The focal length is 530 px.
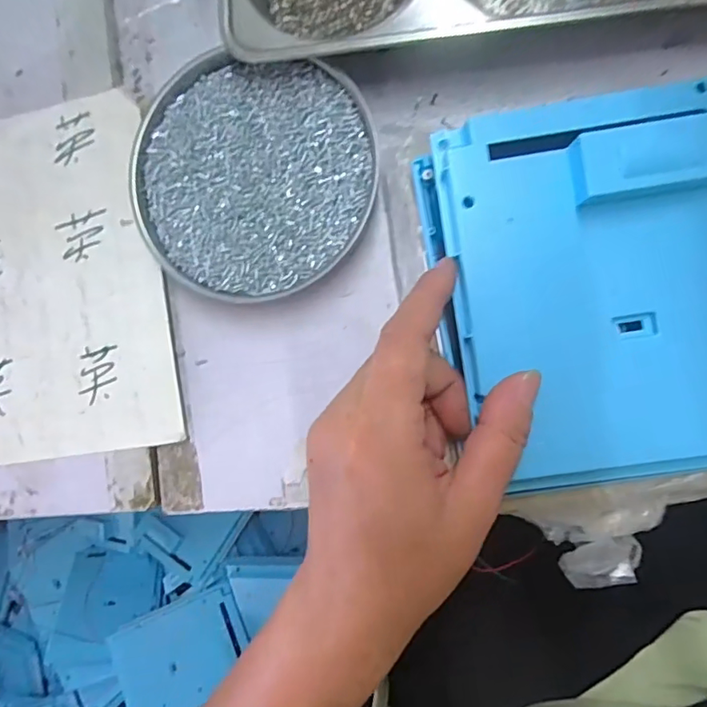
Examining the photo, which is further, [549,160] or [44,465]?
[44,465]

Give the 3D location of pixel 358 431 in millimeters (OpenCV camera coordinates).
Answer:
(2, 28, 191)

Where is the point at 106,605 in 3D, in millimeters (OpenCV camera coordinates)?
(-337, 344, 724)

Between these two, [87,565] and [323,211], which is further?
[87,565]

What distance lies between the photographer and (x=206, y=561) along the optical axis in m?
0.716

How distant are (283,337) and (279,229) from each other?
61 mm

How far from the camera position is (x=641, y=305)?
8.44 inches

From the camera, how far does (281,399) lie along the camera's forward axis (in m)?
0.309

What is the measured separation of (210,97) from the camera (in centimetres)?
29.4

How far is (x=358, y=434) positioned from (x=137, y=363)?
0.593 feet

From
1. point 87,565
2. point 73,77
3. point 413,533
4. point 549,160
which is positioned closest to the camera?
point 413,533

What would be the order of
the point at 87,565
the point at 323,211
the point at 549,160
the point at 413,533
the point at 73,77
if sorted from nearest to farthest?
1. the point at 413,533
2. the point at 549,160
3. the point at 323,211
4. the point at 73,77
5. the point at 87,565

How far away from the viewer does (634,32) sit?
0.906ft

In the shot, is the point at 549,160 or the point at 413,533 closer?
the point at 413,533

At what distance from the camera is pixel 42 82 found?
32.3 centimetres

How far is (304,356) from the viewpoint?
30.6cm

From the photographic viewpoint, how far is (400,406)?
0.633 feet

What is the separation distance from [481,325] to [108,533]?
742 millimetres

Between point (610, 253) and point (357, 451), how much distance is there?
129mm

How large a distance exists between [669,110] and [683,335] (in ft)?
0.293

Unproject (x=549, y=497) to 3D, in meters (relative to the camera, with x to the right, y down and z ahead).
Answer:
(0.092, 0.068, 0.250)

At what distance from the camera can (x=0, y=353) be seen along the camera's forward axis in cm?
33.2

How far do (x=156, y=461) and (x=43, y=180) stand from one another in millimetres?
184
